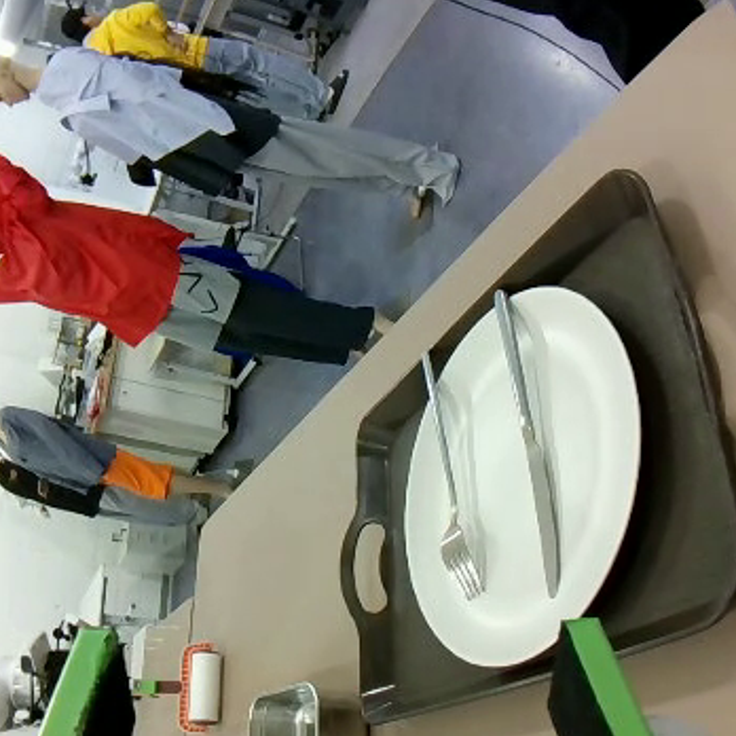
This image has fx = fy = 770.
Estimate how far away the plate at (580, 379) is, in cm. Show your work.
Actual span ≈ 25.3 cm
Opposite edges: (488, 664), (557, 288)
Span in the image = sqrt((557 - 488)^2 + (664 - 288)^2) = 382 px
Depth = focal length * actual span / span in the image = 770 * 25.3 / 382 = 51.0 cm
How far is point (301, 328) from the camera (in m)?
2.79
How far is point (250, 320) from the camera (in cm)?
271.9
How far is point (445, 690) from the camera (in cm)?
55.7
